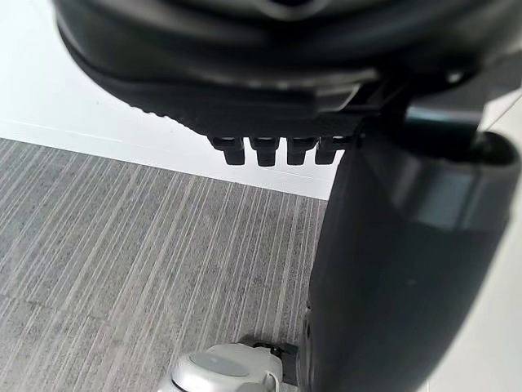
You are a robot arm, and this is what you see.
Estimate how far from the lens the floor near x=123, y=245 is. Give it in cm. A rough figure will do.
Estimated at 63 cm.
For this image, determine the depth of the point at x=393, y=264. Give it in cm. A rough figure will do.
Maybe 5 cm.
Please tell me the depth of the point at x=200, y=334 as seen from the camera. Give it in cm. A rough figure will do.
It's about 55 cm away.
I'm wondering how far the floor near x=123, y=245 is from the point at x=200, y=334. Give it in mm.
About 304 mm, straight-line.
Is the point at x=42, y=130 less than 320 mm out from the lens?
No
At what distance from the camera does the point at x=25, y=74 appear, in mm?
Roughly 529 mm.
